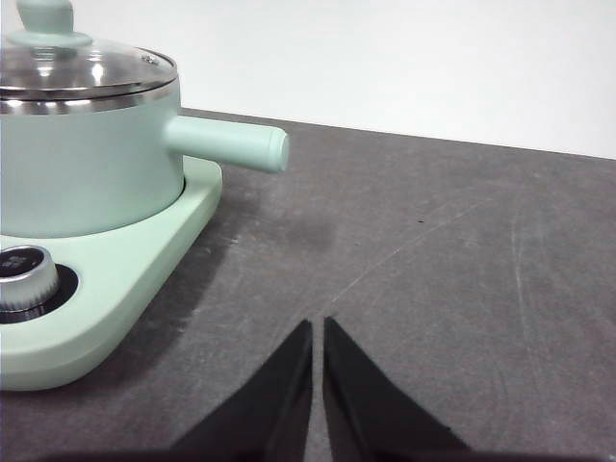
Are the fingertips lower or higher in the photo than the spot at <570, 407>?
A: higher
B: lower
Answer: A
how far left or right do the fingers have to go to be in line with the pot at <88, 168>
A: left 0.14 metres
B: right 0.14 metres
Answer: A
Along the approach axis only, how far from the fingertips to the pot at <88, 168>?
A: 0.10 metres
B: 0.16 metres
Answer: B
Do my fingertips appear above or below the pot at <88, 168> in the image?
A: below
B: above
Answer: A
